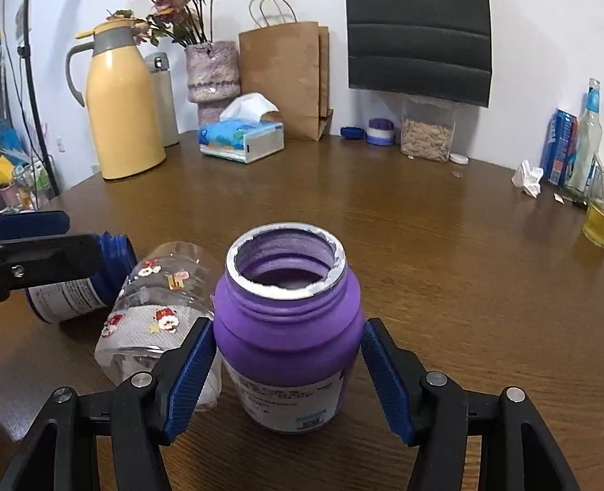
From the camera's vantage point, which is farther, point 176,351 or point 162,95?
point 162,95

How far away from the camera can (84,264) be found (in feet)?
0.31

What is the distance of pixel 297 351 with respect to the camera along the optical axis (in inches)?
3.49

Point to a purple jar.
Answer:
(289, 332)

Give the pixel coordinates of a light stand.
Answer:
(29, 67)

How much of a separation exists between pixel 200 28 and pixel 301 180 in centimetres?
49.0

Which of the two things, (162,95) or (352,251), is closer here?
(352,251)

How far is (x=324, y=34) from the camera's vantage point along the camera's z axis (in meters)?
0.49

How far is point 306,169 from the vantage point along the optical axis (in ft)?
1.44

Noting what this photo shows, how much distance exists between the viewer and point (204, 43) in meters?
0.50

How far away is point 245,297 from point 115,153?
1.648ft

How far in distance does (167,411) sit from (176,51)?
820 millimetres

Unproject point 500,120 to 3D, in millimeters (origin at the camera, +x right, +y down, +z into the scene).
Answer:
(420, -261, 465)

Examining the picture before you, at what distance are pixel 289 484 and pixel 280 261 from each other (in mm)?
112

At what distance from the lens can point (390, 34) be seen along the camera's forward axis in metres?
0.37

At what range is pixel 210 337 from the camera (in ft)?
0.36

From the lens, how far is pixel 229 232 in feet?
0.97

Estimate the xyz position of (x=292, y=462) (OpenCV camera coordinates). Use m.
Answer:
(-0.003, 0.110, 0.118)

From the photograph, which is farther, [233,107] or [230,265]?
[233,107]
